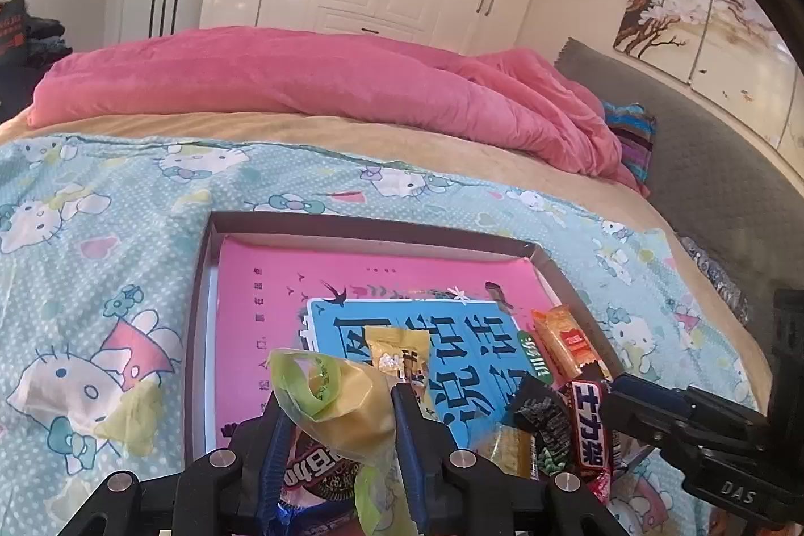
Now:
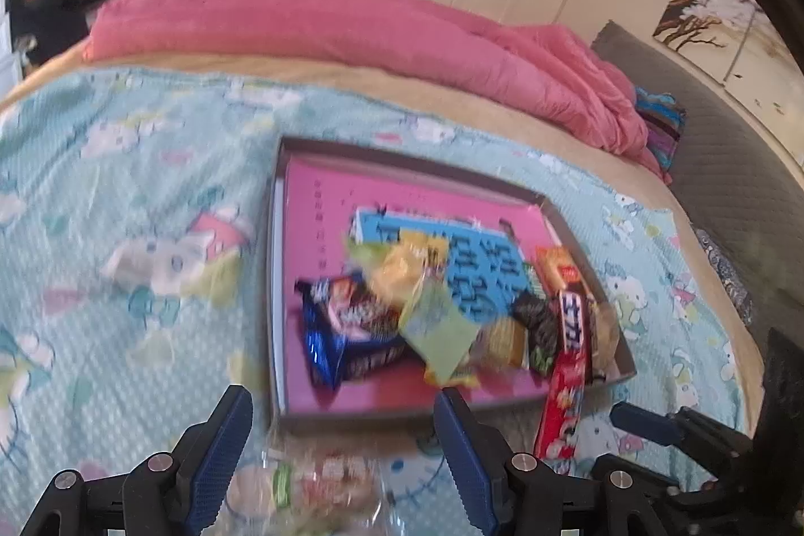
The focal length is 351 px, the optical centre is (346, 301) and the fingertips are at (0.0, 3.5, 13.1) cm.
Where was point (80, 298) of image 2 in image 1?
out of view
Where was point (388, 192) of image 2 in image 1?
[348, 269]
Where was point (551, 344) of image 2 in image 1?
[562, 444]
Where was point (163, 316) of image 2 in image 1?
[83, 459]
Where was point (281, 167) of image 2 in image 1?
[212, 253]
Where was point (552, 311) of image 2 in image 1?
[562, 404]
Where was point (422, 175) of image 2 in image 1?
[390, 242]
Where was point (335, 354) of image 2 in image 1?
[280, 528]
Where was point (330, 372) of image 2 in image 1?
out of view
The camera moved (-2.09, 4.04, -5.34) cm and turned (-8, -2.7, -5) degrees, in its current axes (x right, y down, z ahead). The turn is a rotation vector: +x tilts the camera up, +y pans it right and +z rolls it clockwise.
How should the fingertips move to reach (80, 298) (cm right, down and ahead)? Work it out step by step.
Match in image 1: out of view, so can't triangulate
Depth by eye ≈ 17.9 cm
Right of the camera ≈ -17.1 cm
Down from the camera ≈ -0.2 cm
Offset = (right, down, depth) - fingertips = (-17.1, -0.2, 17.9) - (0.0, 3.5, 13.1) = (-17.1, -3.7, 4.8) cm
Would closing now pinch that exact spot? no
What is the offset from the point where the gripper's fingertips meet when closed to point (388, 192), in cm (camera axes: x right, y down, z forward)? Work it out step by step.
Match in image 1: (348, 269)
Lens distortion: too large to triangulate
Depth by eye ≈ 30.2 cm
Right of the camera ≈ 3.8 cm
Down from the camera ≈ -9.8 cm
Offset = (right, down, depth) - fingertips = (3.8, -9.8, 30.2) - (0.0, 3.5, 13.1) = (3.8, -13.3, 17.1) cm
Would closing now pinch that exact spot? no
